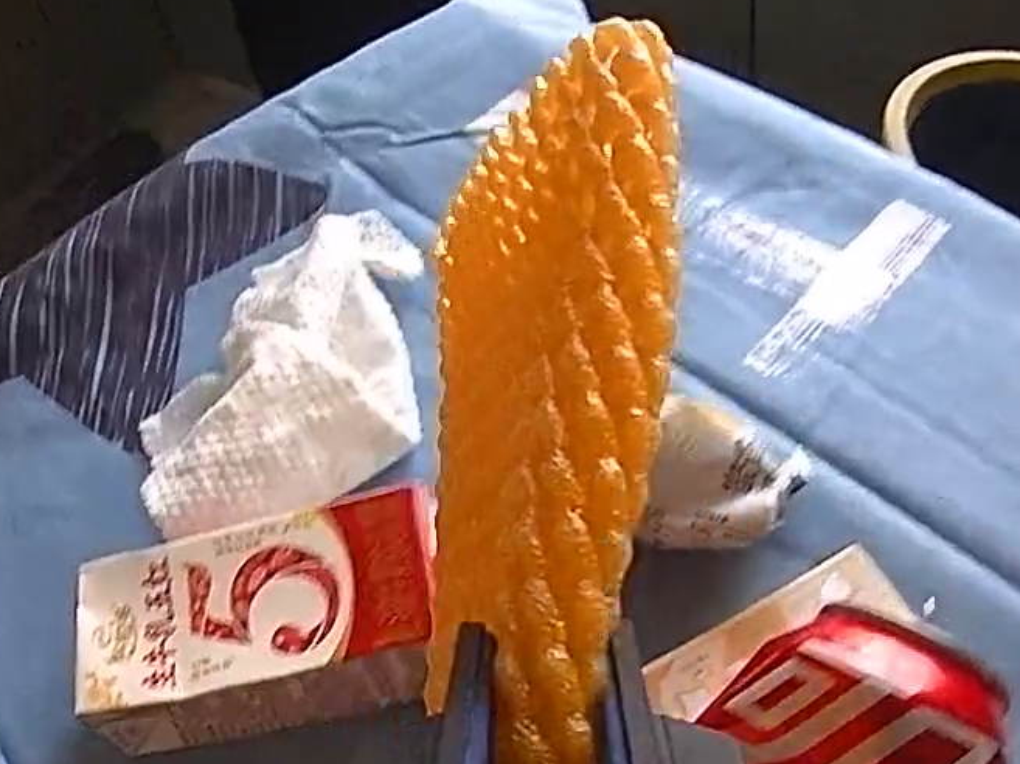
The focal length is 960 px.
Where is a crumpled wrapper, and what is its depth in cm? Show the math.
Pixel: (721, 477)
Endpoints: (713, 550), (740, 417)
Apparent span = sqrt((740 - 713)^2 + (550 - 417)^2) = 136 px
True span ≈ 3.9 cm
Distance from the camera = focal length * true span / apparent span = 960 * 3.9 / 136 = 27.5 cm
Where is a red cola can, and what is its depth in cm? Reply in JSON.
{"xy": [860, 757], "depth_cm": 18.3}
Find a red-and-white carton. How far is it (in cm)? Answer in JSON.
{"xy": [255, 617], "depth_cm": 25.6}
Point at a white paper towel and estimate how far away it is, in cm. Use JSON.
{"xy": [301, 384], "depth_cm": 30.4}
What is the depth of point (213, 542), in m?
0.272
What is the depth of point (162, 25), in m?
1.725
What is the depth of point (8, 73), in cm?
149.7
